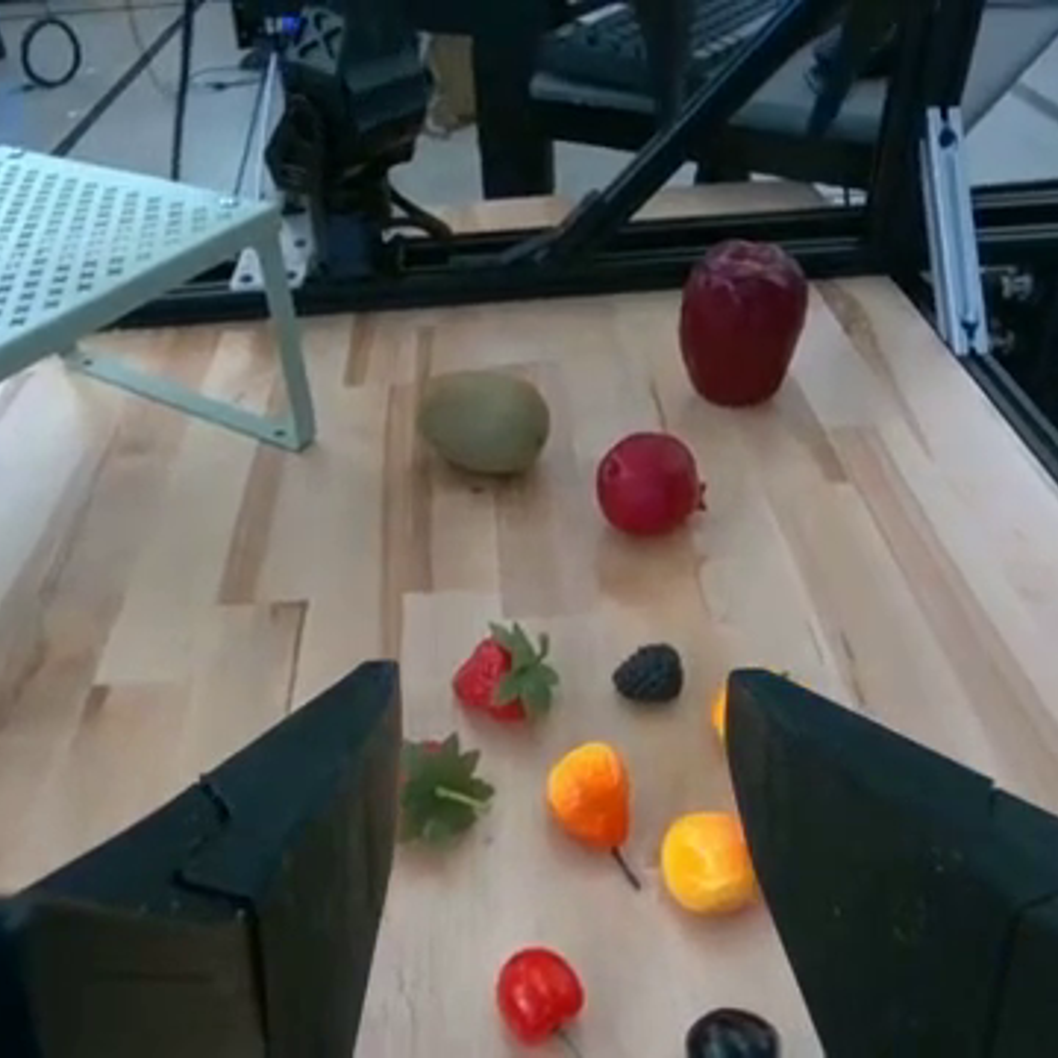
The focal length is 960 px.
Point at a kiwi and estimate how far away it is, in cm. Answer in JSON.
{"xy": [480, 409], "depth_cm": 47.2}
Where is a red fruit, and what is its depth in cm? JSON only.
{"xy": [747, 289], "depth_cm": 48.4}
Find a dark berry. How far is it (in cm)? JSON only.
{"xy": [650, 677], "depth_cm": 36.6}
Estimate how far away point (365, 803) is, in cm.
8.4
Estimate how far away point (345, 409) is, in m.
0.555
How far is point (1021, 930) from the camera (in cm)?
5.8
